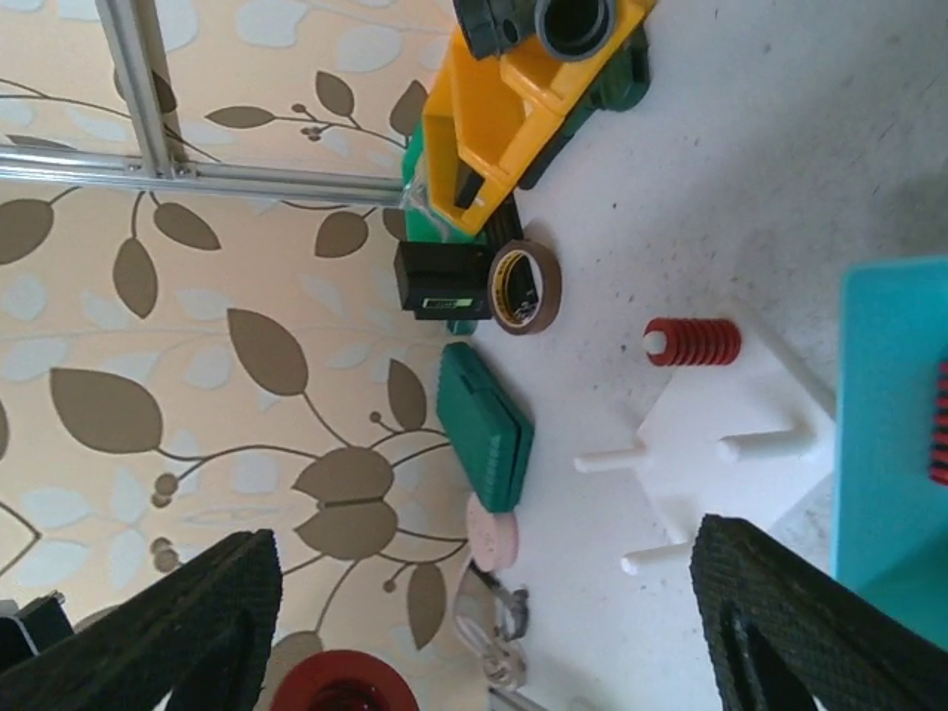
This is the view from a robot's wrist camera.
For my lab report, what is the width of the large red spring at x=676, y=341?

1.1 inches.

